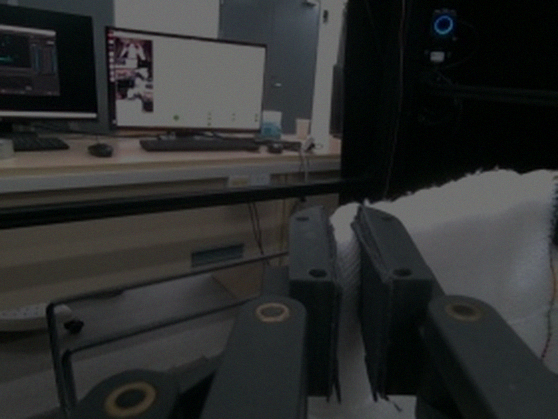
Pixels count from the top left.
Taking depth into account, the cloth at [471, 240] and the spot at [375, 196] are 1.37m apart.
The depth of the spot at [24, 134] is 1.53m.
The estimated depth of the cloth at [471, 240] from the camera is 0.14m.
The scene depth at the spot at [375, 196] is 1.48m.
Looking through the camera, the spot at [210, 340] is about 1.72m away.
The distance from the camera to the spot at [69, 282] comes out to 1.34m.
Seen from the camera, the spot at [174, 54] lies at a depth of 1.62m.
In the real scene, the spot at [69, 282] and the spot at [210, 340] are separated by 0.61m, point to point.
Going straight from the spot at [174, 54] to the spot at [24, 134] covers 0.59m.
